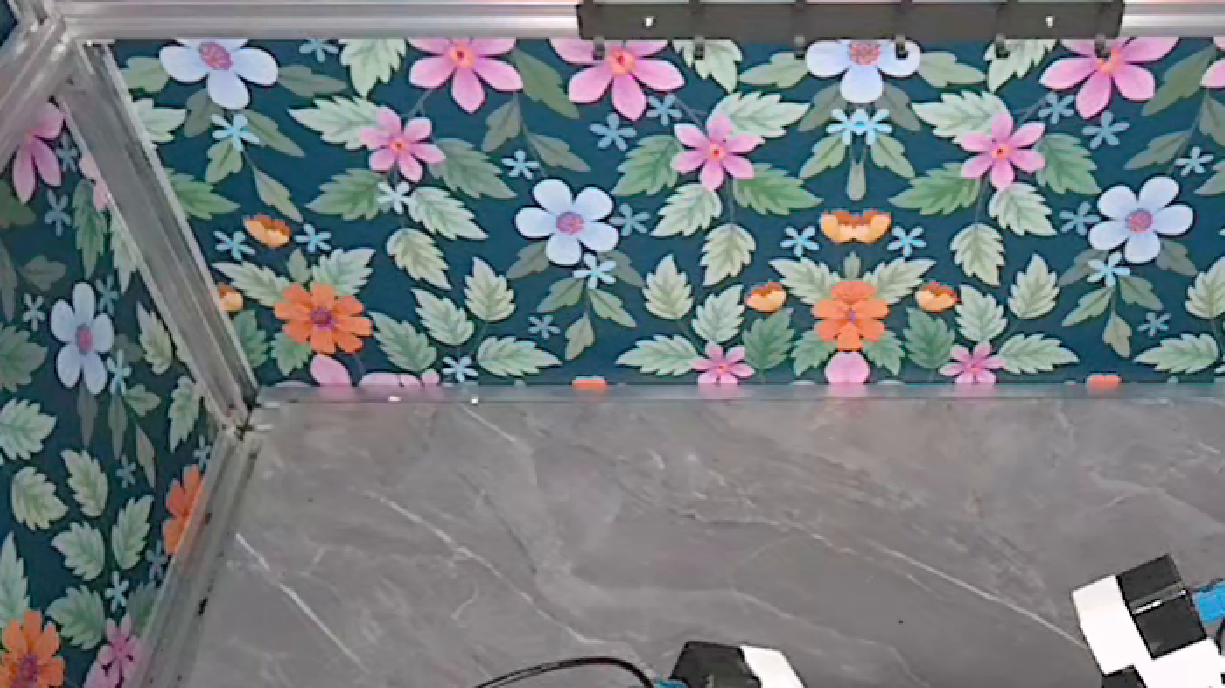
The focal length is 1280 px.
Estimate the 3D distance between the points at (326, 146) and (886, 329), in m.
0.518
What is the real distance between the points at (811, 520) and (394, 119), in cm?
48.0
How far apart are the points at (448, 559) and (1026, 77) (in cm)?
62.7
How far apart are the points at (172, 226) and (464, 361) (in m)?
0.277
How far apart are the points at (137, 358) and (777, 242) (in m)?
0.571
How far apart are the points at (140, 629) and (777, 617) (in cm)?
55.9
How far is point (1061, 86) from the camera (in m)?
1.023
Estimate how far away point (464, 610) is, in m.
1.082
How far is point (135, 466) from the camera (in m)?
1.111
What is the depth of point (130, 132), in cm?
103.5
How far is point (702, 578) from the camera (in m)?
1.103
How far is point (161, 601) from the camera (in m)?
1.145
